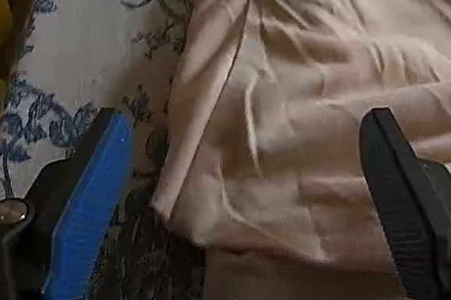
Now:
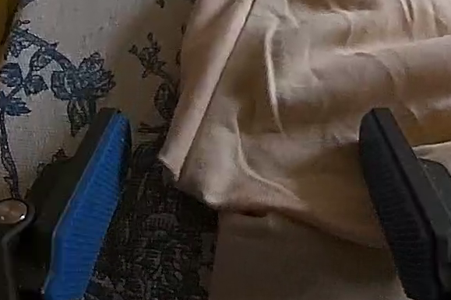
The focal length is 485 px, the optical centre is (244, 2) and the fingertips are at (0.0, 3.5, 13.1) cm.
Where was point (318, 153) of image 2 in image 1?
[295, 195]
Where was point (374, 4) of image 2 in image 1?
[347, 57]
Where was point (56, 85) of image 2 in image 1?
[54, 133]
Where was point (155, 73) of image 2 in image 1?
[145, 122]
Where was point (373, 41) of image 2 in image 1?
[346, 92]
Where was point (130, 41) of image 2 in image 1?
[121, 93]
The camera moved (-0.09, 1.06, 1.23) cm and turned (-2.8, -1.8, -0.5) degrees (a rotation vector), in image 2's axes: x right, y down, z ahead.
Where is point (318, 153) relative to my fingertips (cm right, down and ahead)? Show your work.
Match in image 1: (295, 195)
Lens distortion: too large to triangulate
Depth by eye ≈ 11.6 cm
Right of the camera ≈ 1.8 cm
Down from the camera ≈ 3.8 cm
Offset = (right, down, depth) − fingertips = (1.8, 3.8, 11.6) − (0.0, 3.5, 13.1) = (1.8, 0.3, -1.5) cm
If I closed now, would that point be between the fingertips? yes
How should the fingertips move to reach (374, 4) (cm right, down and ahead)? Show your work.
Match in image 1: (347, 57)
Lens distortion: too large to triangulate
Depth by eye ≈ 14.6 cm
Right of the camera = (x − centre x) × depth ÷ focal length = (374 − 244) × 14.6 ÷ 485 = 3.9 cm
Down from the camera = (y − centre y) × depth ÷ focal length = (4 − 2) × 14.6 ÷ 485 = 0.1 cm
Offset = (right, down, depth) − fingertips = (3.9, 0.1, 14.6) − (0.0, 3.5, 13.1) = (3.9, -3.4, 1.5) cm
If I closed now, would that point be between the fingertips? no
